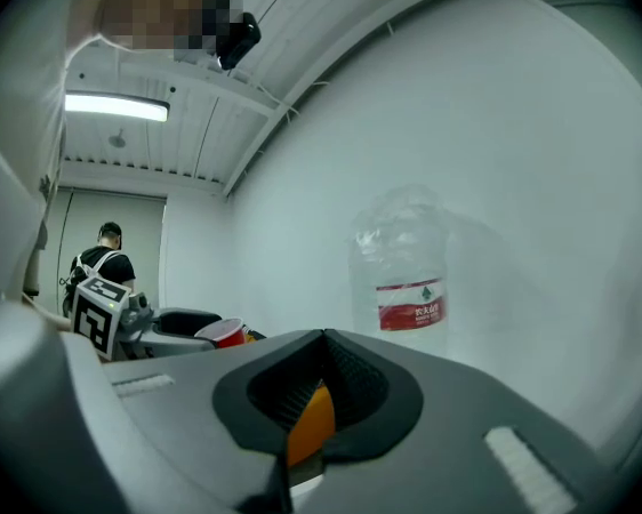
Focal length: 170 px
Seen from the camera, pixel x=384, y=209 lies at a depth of 15.3 inches.
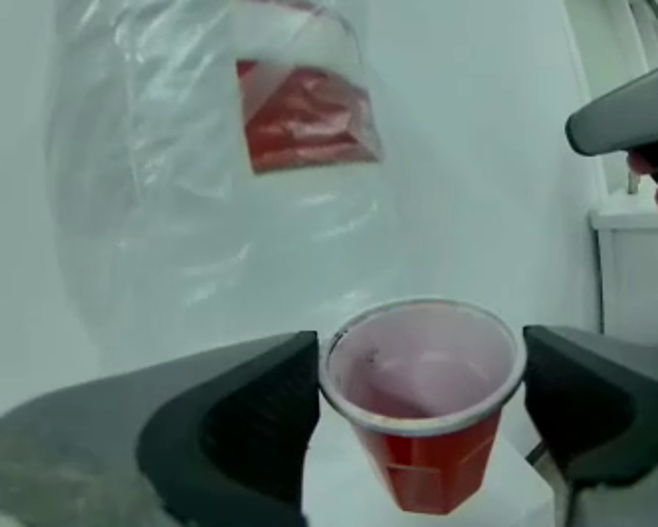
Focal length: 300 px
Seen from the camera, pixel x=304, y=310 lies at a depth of 19.8 inches.
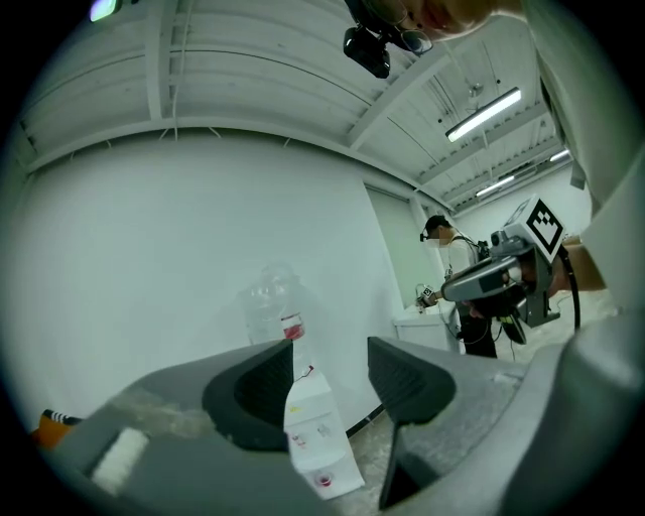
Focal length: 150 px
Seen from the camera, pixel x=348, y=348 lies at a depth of 40.0 inches.
